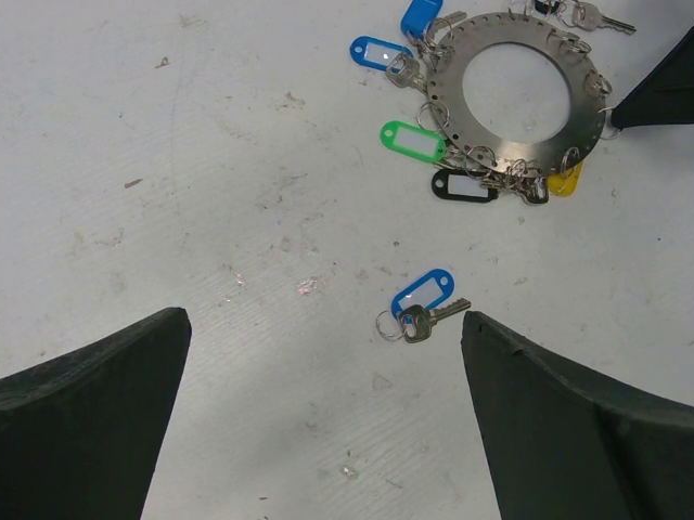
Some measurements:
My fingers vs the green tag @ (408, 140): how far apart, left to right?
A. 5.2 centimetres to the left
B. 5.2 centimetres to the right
B
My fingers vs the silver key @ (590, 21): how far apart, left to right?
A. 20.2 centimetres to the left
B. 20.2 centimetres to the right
B
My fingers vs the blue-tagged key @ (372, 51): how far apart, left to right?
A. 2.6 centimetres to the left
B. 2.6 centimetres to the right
B
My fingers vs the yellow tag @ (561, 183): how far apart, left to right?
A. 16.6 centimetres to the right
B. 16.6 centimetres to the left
A
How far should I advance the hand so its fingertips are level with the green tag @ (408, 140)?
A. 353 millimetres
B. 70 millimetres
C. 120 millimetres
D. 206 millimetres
D
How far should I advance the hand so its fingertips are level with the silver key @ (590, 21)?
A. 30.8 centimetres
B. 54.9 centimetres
A
